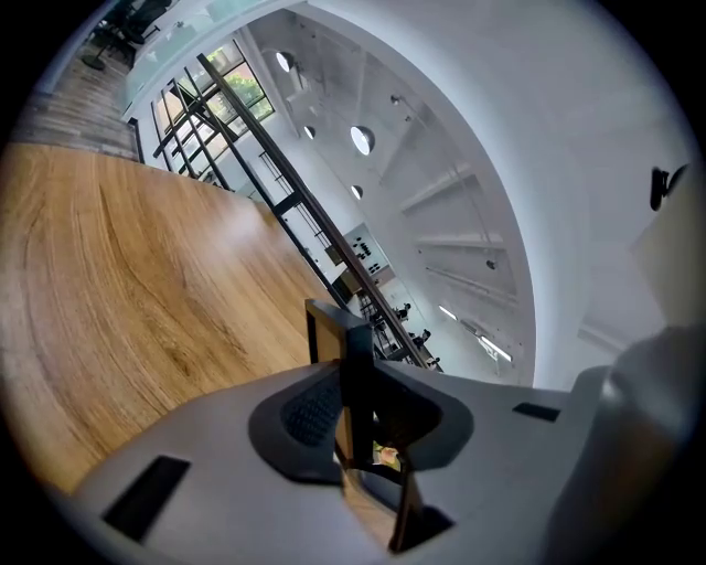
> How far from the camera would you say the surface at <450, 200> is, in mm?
3004 mm.
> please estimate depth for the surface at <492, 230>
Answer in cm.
238.4 cm.
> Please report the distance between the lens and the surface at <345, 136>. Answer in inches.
166.6 in.
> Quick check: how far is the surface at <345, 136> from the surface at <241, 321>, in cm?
604.3 cm.
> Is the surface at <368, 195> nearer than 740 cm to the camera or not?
Yes.
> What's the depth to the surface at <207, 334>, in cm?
18.5 cm.
